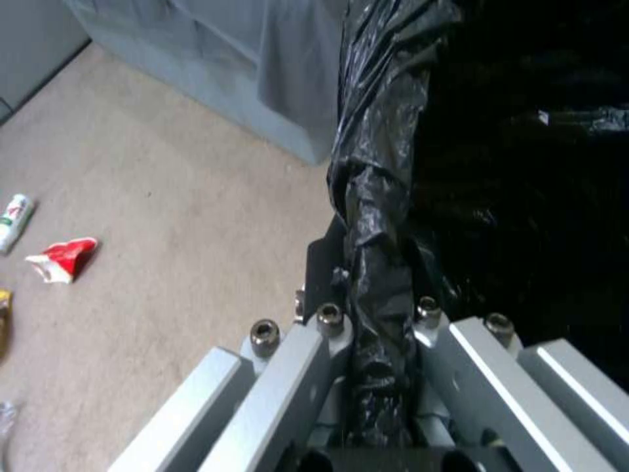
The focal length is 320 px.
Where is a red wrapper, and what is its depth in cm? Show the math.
Position in the image: (63, 257)
Opposite edges: (58, 242), (74, 278)
Span in the image = √((74 − 58)² + (278 − 242)²) = 39 px
Physical span ≈ 9.0 cm
Distance from the camera = focal length × physical span ÷ span in the image = 320 × 9.0 ÷ 39 = 73.8 cm
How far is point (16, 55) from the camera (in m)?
1.25
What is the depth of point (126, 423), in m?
0.52
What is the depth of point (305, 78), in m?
0.47
